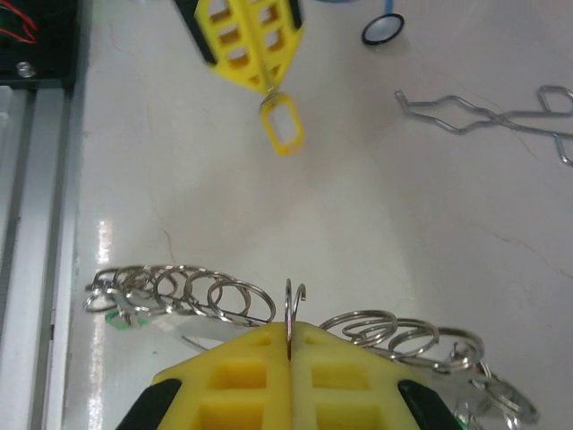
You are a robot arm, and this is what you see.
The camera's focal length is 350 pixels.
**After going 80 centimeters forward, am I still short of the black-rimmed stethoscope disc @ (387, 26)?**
nope

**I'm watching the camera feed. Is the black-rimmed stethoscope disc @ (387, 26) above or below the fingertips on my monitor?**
above

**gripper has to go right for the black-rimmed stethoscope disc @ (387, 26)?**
yep

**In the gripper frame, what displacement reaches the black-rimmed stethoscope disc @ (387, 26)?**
right by 10.6 centimeters / up by 8.5 centimeters / forward by 36.0 centimeters

